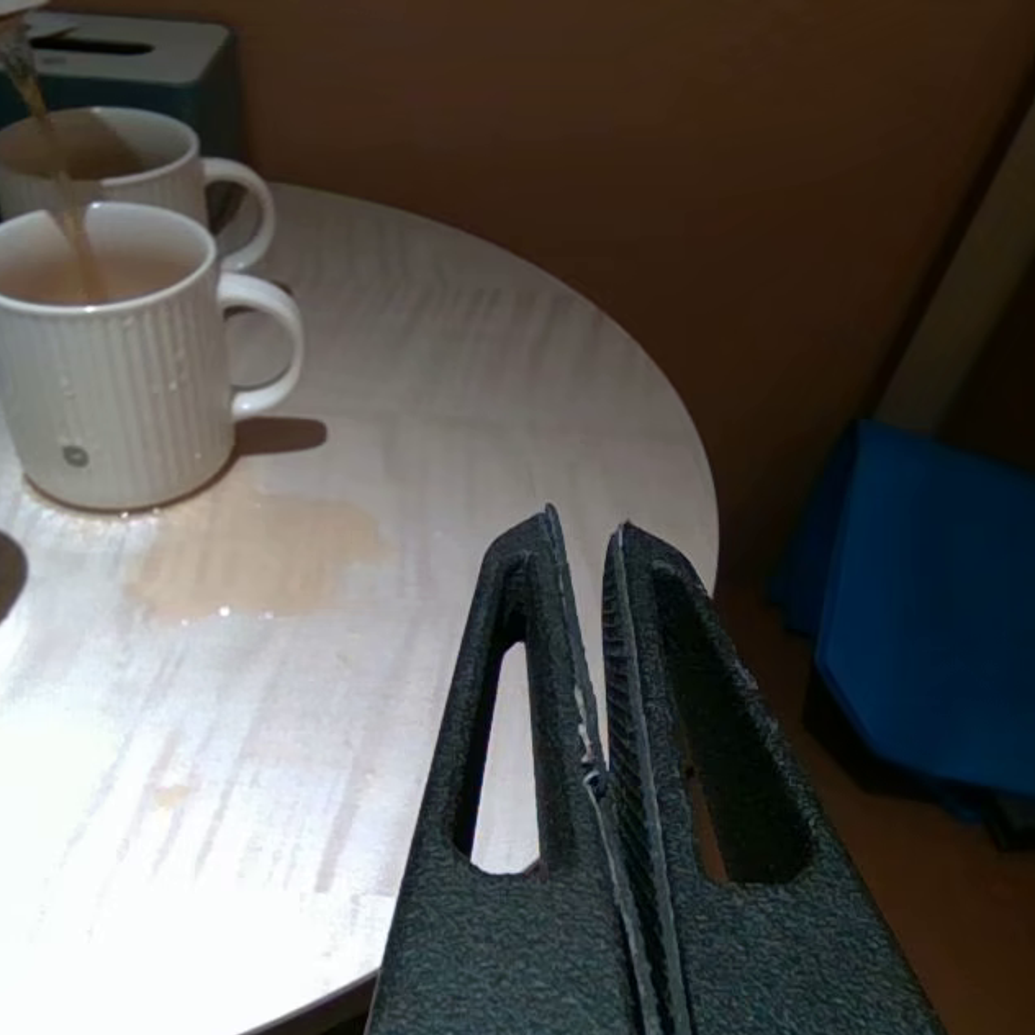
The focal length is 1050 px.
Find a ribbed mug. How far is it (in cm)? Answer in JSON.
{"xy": [117, 369], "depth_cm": 38.6}
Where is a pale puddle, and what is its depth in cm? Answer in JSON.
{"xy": [254, 555], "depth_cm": 41.6}
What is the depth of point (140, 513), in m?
0.431
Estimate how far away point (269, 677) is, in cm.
36.8
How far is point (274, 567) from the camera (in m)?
0.412
